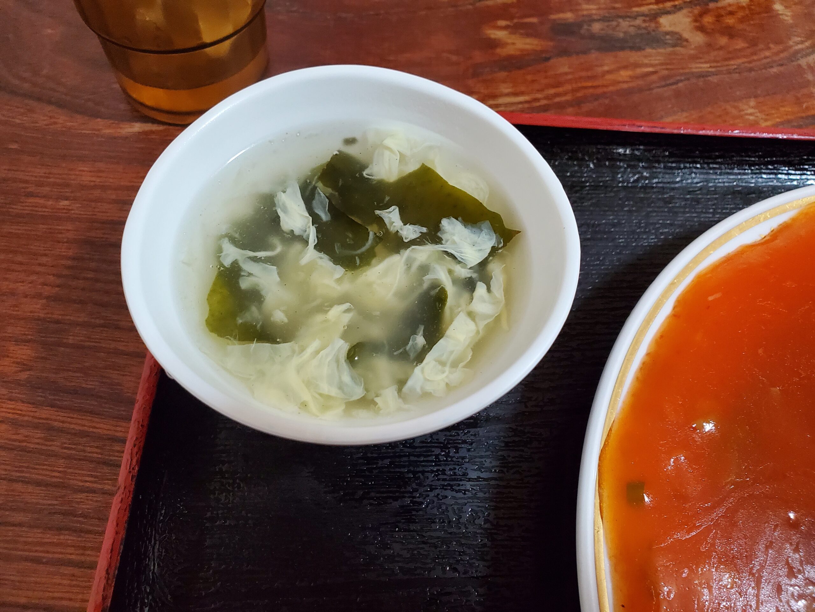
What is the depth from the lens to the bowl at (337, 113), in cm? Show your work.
Opposite edges: (120, 255), (580, 255)
Physical span across the line of sight ≈ 13.6 cm
Apparent span = 580 − 120 = 460 px
Focal length ≈ 610 px
Depth = focal length × physical span ÷ apparent span = 610 × 13.6 ÷ 460 = 18.0 cm
